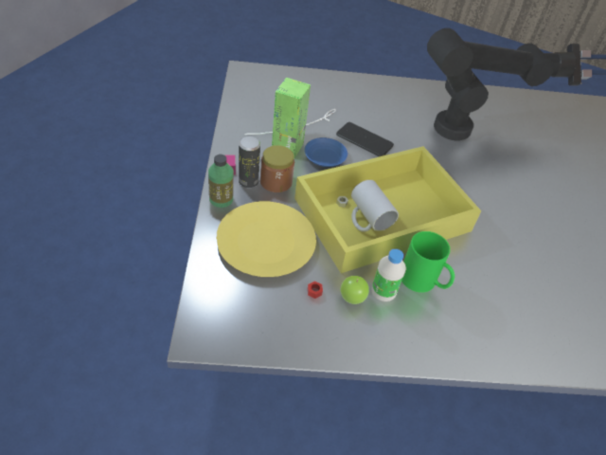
depth reading for the plate at x=266, y=239 (metres) = 1.32
viewer distance to the bowl at x=326, y=152 (metres) = 1.56
point x=278, y=264-to-point x=22, y=197 depth gap (metres) = 1.34
distance from camera to the bottle at x=221, y=182 (metres) = 1.32
camera range to point x=354, y=449 (metres) = 1.95
